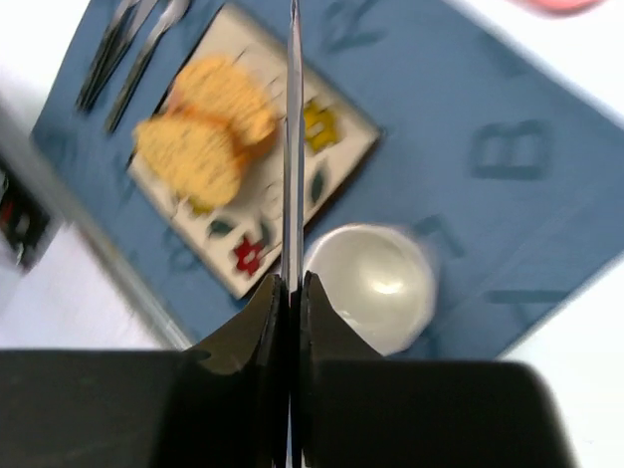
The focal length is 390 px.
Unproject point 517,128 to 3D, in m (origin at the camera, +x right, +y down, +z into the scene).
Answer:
(0.158, -0.081, 0.299)

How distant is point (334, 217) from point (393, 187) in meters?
0.060

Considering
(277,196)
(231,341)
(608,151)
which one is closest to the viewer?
(231,341)

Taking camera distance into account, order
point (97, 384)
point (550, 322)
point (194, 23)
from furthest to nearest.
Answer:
point (194, 23) → point (550, 322) → point (97, 384)

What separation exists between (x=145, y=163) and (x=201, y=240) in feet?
0.311

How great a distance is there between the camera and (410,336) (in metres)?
0.232

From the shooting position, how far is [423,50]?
0.322 meters

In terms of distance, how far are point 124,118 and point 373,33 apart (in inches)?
11.85

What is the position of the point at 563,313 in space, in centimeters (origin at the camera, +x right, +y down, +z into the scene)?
(19.4, 6.1, 29.6)

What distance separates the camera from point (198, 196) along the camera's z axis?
347 millimetres

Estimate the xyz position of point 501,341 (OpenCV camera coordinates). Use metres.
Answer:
(0.154, 0.087, 0.314)

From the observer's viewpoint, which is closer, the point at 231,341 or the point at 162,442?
the point at 162,442

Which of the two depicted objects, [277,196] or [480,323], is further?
[277,196]

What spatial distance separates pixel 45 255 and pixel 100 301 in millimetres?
119

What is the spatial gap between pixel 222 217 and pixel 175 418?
373mm

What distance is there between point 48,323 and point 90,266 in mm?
124

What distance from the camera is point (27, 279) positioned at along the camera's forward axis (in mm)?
550

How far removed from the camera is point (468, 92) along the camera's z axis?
0.311 meters

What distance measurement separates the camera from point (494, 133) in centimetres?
30.6

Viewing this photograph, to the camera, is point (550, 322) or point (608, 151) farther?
point (550, 322)

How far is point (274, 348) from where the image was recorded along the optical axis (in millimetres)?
93

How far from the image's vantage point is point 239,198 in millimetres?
393

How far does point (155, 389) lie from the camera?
0.034 metres
